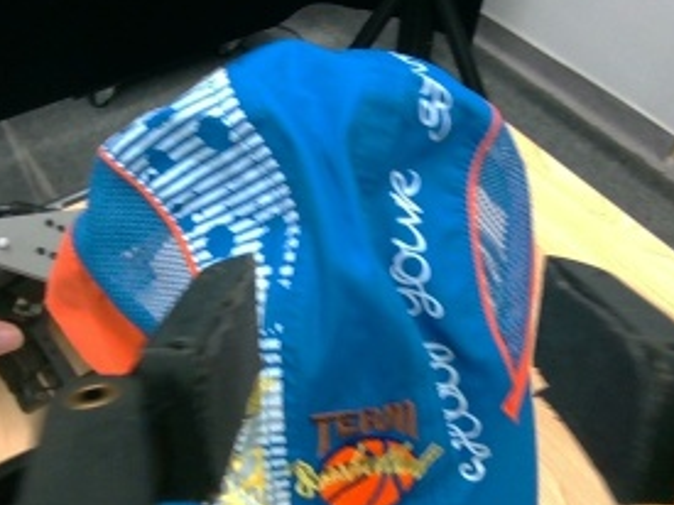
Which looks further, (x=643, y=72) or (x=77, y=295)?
(x=643, y=72)

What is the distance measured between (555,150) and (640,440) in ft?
5.05

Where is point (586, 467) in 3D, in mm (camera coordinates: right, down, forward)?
(170, 146, 354)

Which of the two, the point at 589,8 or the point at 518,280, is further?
the point at 589,8

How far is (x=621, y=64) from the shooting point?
1.40m

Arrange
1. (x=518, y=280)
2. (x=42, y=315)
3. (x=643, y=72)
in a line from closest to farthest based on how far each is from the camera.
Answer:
(x=518, y=280) → (x=42, y=315) → (x=643, y=72)

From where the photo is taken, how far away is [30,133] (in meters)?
1.50

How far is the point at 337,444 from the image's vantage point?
0.505ft

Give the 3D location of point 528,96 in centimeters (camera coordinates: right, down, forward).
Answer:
(58.7, -47.7, 162.0)

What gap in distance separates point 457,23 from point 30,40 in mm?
1030

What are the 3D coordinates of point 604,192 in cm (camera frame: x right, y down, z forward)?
(69.4, -15.6, 136.0)

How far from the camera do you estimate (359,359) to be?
0.479 ft

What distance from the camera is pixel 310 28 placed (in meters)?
1.84

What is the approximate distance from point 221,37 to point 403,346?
1.53m

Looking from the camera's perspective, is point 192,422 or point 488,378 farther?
point 488,378

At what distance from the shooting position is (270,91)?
0.508ft

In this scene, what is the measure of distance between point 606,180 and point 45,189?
57.19 inches

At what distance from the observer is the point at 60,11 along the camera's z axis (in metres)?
1.19

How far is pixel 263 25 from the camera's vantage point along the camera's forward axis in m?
1.55

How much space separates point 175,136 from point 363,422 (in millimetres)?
101

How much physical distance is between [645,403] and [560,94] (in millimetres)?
1706

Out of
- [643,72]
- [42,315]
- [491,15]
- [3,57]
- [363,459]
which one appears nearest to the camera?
[363,459]

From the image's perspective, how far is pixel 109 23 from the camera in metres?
1.27
